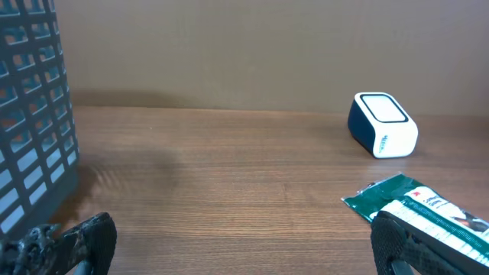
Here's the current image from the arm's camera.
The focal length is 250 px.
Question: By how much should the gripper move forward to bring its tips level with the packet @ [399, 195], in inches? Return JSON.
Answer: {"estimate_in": 8.3}

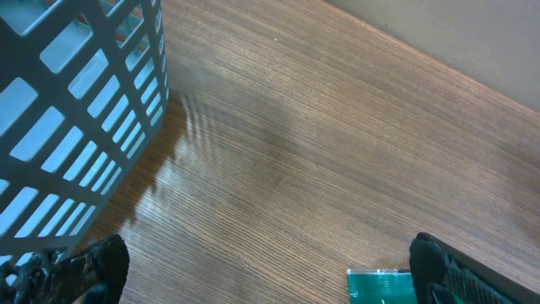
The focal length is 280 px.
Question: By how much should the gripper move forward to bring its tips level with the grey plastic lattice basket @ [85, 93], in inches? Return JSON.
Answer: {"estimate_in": 2.9}

